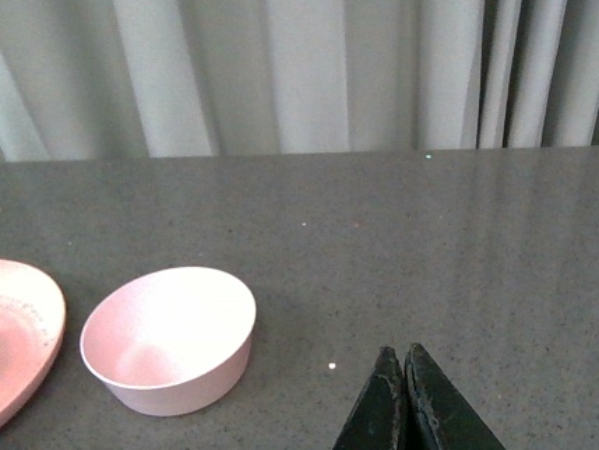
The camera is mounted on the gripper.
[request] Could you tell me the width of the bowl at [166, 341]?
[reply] 118 millimetres
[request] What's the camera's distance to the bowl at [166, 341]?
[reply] 424 millimetres
